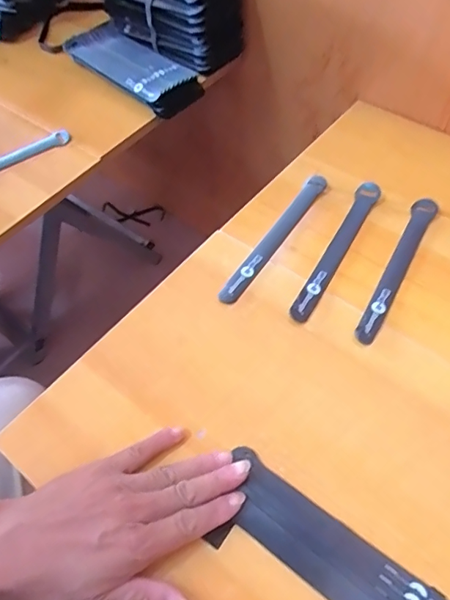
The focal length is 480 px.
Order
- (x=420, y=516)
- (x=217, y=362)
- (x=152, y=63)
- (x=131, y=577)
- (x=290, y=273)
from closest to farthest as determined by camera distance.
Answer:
(x=131, y=577)
(x=420, y=516)
(x=217, y=362)
(x=290, y=273)
(x=152, y=63)

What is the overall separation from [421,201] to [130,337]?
0.347 metres

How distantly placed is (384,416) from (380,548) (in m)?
0.100

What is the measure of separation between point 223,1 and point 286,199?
0.307 m

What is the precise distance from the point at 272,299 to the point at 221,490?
7.38 inches

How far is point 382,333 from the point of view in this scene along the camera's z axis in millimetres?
442

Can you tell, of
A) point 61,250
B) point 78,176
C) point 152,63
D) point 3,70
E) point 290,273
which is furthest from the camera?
point 61,250

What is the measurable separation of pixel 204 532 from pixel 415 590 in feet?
0.486

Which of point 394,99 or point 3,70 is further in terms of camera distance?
point 3,70

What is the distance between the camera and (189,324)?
45.5cm

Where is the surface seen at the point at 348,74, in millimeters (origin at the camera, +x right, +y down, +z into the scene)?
(164, -299, 635)

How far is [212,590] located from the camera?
1.100ft

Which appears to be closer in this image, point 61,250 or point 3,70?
point 3,70

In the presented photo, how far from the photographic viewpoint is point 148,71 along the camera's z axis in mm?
664

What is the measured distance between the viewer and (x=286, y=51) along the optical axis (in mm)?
692

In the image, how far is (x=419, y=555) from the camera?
1.137 feet

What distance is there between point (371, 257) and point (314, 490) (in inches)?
9.53

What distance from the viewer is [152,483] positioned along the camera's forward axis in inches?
13.95

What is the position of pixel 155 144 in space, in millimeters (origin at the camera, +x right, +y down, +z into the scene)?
(-163, -367, 1130)

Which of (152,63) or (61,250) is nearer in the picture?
(152,63)

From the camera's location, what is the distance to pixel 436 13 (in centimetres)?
53.2

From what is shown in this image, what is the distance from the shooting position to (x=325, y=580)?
33.6cm

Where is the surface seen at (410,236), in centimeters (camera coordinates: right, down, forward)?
(19.6, -6.7, 50.8)
